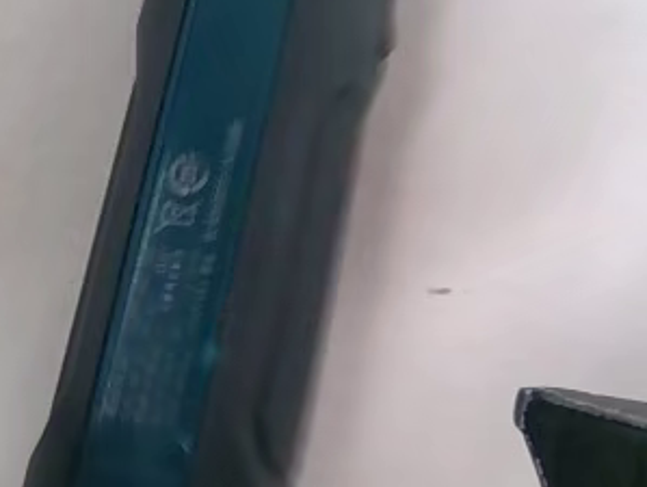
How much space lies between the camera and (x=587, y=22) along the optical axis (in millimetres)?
158

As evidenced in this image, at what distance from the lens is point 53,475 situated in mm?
101

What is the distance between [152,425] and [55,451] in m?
0.014

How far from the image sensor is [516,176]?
15.0 cm

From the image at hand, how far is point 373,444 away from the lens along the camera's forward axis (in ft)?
0.421

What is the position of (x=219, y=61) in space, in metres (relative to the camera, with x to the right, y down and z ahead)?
(-0.014, -0.025, 0.117)

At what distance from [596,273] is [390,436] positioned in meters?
0.045

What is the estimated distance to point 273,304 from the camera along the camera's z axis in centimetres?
11.4

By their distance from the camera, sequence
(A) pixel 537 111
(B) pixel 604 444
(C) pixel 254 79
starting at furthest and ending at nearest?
(A) pixel 537 111
(C) pixel 254 79
(B) pixel 604 444

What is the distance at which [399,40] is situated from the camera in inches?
6.07

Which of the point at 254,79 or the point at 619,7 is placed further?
the point at 619,7

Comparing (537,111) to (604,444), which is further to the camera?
(537,111)

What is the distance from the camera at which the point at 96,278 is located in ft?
0.369

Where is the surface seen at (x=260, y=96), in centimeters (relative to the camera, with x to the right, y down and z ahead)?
(-0.9, -1.9, 11.6)

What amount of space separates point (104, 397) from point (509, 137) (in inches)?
3.33

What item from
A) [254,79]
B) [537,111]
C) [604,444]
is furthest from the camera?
[537,111]

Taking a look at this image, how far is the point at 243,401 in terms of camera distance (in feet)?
0.353

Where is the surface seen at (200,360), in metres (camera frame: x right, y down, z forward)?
(-0.015, 0.014, 0.104)

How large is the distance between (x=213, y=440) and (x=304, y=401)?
0.029 m

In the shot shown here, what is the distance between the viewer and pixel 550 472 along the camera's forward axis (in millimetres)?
100

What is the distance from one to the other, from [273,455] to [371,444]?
0.060 ft
